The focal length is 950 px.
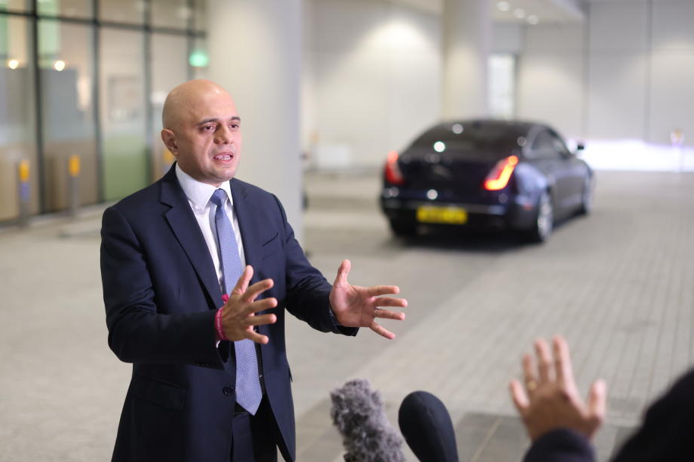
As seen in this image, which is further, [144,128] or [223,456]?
[144,128]

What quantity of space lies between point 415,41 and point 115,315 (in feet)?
78.7

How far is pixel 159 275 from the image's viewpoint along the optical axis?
2713 millimetres

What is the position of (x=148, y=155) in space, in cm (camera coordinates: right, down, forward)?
(-362, -137, 1731)

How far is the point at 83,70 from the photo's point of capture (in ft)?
50.0

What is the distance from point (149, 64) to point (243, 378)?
15284 mm

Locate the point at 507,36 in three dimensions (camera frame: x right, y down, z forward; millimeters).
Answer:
(5429, -6597, 32069)

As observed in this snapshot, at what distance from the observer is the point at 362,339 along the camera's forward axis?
288 inches

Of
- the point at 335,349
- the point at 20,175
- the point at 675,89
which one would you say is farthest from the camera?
the point at 675,89

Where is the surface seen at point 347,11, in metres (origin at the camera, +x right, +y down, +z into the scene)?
(0.01, -5.69, 24.54)

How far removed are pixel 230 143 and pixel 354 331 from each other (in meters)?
0.70

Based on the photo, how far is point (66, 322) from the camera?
7.74 meters

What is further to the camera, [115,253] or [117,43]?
[117,43]

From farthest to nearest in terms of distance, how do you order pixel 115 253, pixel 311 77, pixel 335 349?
pixel 311 77 → pixel 335 349 → pixel 115 253

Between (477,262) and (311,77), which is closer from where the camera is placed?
(477,262)

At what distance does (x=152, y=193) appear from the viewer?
2820 millimetres

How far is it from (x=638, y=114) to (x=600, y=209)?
1599cm

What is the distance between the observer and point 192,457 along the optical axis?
2692 mm

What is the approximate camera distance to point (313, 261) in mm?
10424

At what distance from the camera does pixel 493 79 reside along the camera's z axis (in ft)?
110

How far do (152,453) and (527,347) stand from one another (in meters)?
4.70

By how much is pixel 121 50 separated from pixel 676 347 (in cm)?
1196

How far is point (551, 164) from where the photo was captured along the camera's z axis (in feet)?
40.6
